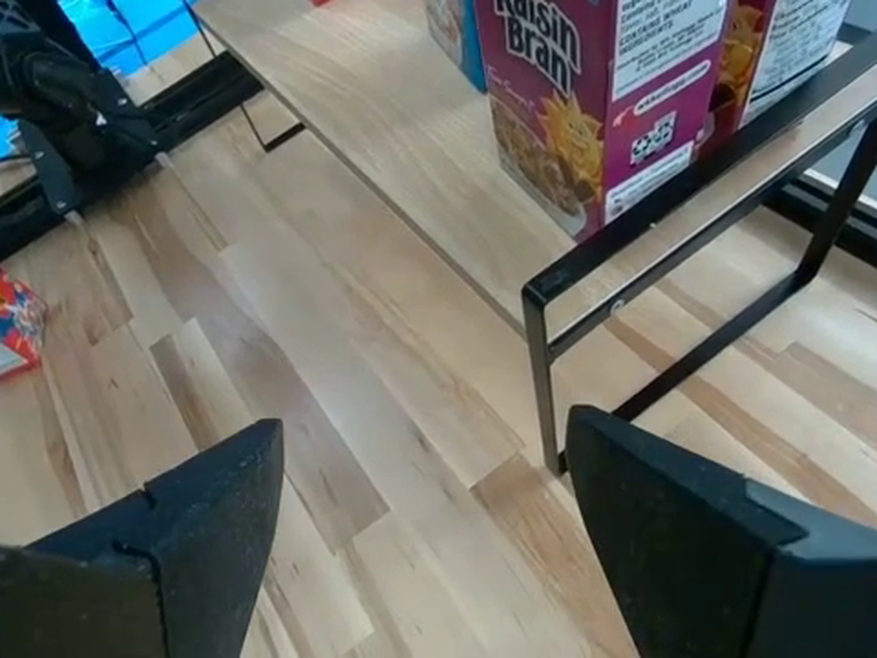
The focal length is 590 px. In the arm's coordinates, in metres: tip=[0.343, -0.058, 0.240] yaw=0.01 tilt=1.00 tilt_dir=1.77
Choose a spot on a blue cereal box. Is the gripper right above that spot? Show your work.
Blue cereal box: at (463, 28)
Spot straight below the gripper: (531, 631)
Offset right in the image: about 0.020 m, after correcting for the viewing angle (in raw pixels, the point is left of the landing spot)
Offset up in the image: about 0.238 m
Image right, in the arm's axes = (cos(yaw), sin(yaw)) = (cos(0.01), sin(0.01)) = (1.000, 0.010)
Image up, in the arm's axes = (-sin(yaw), cos(yaw)) = (-0.010, 1.000)
Move = offset right * image right + offset up * image up = 0.020 * (1.000, 0.010) + 0.238 * (-0.010, 1.000) = (0.018, 0.238) m
Goal = tip + move = (0.343, -0.058) + (0.018, 0.238) = (0.361, 0.180) m
Distance to move = sqrt(0.018^2 + 0.238^2) = 0.239 m
Lined up (within 0.02 m)? 0.239 >= 0.02, so no
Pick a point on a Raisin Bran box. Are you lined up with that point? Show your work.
Raisin Bran box: at (602, 64)
Spot straight below the gripper: (531, 631)
Offset right in the image: about 0.054 m
Offset up in the image: about 0.103 m
Image right, in the arm's axes = (cos(yaw), sin(yaw)) = (cos(0.01), sin(0.01)) = (1.000, 0.010)
Image up, in the arm's axes = (-sin(yaw), cos(yaw)) = (-0.010, 1.000)
Move = offset right * image right + offset up * image up = 0.054 * (1.000, 0.010) + 0.103 * (-0.010, 1.000) = (0.053, 0.104) m
Goal = tip + move = (0.343, -0.058) + (0.053, 0.104) = (0.396, 0.046) m
Distance to move = sqrt(0.053^2 + 0.104^2) = 0.117 m
Lined up (within 0.02 m)? 0.117 >= 0.02, so no
